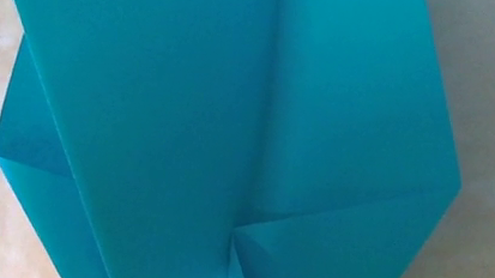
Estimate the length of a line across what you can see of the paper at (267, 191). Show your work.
True size: about 8.1 cm
Edges: (20, 201), (459, 184)
Size in the image = sqrt((459 - 20)^2 + (201 - 184)^2) = 439 px
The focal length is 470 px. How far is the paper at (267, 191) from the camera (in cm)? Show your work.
Distance = focal length * true size / size in the image = 470 * 8.1 / 439 = 8.7 cm
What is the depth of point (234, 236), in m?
0.101
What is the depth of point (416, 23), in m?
0.078
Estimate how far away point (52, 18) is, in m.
0.069
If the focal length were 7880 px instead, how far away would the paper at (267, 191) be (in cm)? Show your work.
Distance = focal length * true size / size in the image = 7880 * 8.1 / 439 = 145.4 cm
